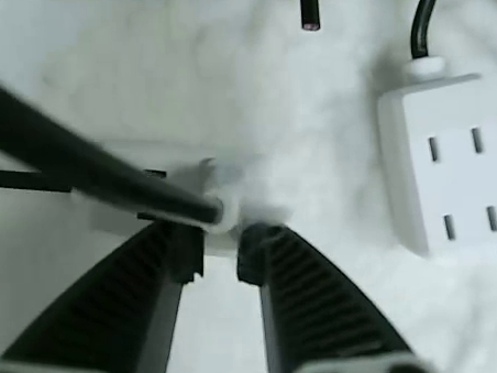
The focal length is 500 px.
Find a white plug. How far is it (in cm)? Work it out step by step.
Position in the image: (451, 186)
Edge pixels: (429, 57), (462, 252)
Span in pixels = √((462 - 429)² + (252 - 57)²) = 198 px
True span ≈ 6.0 cm
Depth = focal length · true span / span in pixels = 500 · 6.0 / 198 = 15.2 cm
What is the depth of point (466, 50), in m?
0.16
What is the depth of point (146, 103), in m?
0.16
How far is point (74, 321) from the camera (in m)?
0.09
